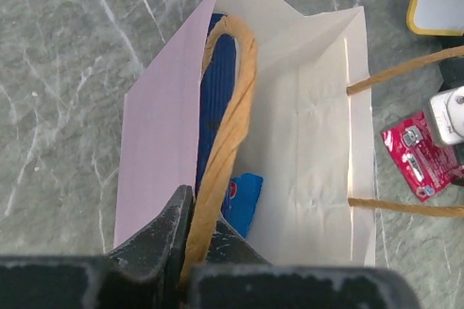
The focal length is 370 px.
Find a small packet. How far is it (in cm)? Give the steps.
Position in the image: (427, 166)
Endpoints: (403, 121), (445, 187)
Span in the image = sqrt((445 - 403)**2 + (187 - 121)**2) = 78 px
Actual span ~ 8.6 cm
Distance = focal length * actual span / span in the image = 370 * 8.6 / 78 = 40.8 cm
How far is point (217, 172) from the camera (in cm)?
10.8
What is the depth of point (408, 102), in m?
0.428
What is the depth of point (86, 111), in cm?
34.7
